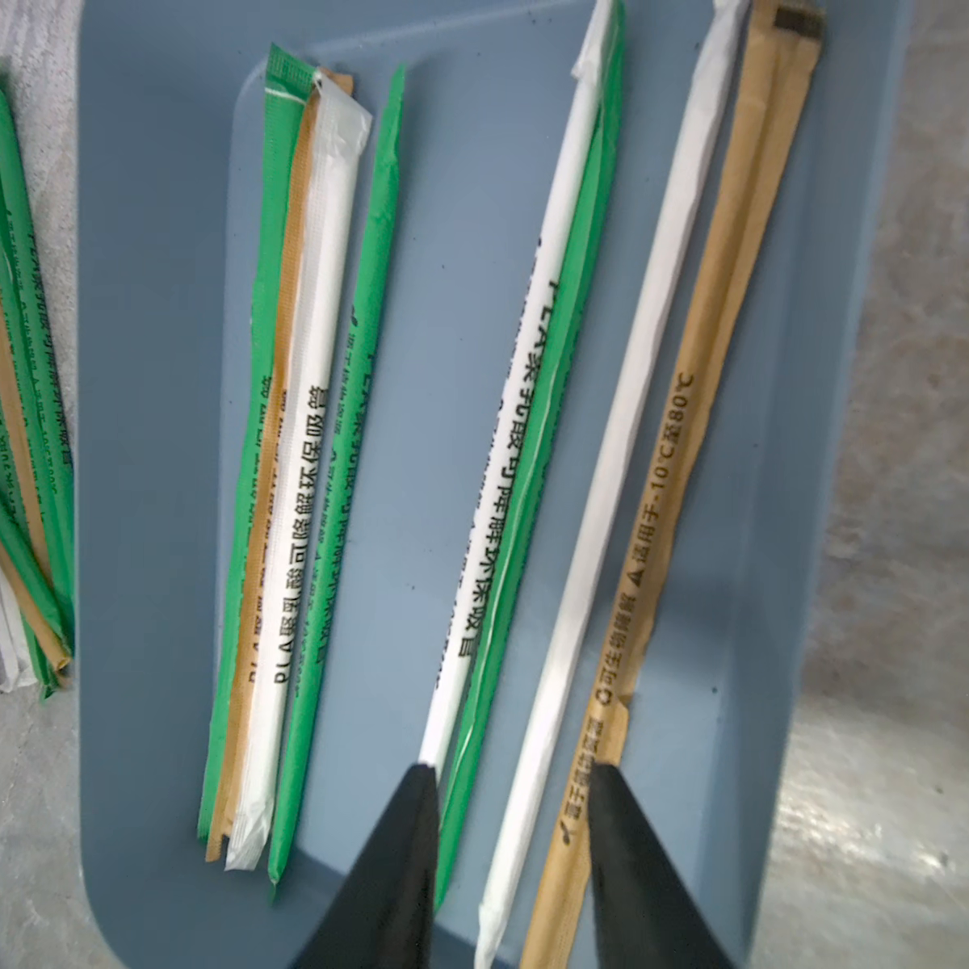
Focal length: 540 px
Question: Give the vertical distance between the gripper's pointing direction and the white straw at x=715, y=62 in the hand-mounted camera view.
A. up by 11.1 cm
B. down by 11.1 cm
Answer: A

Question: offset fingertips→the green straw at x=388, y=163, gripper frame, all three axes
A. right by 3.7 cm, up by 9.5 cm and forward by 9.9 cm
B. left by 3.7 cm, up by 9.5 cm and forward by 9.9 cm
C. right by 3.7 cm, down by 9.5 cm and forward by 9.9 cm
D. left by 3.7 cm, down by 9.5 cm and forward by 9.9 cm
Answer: B

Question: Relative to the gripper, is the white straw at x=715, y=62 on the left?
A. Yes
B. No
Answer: B

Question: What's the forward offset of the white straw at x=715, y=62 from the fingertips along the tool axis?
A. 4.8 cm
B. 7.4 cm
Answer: B

